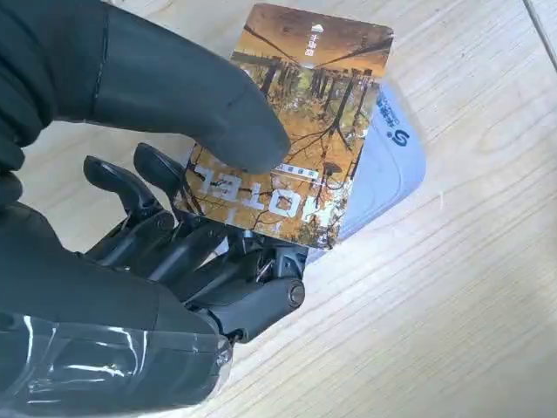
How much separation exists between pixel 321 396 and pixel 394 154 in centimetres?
16.7

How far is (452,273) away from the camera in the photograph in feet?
0.831

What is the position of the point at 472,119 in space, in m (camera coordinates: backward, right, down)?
(-0.239, 0.123, -0.057)

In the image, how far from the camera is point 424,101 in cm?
23.2

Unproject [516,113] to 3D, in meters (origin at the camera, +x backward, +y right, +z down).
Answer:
(-0.243, 0.154, -0.062)

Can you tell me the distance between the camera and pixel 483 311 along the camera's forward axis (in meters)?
0.260

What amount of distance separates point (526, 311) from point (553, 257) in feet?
0.139

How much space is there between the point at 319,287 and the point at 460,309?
0.102 metres

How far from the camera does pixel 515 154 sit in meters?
0.247

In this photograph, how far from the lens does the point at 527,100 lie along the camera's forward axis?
0.797 feet

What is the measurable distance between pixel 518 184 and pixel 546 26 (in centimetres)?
10.0

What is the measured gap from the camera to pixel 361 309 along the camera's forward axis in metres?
0.248

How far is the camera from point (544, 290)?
26.5 cm

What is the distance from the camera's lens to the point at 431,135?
0.776ft

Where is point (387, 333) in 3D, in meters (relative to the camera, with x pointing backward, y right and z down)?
(-0.254, 0.074, 0.084)

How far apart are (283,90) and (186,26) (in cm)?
11.5

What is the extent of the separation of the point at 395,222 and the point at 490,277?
0.267 feet

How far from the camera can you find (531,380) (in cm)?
27.5
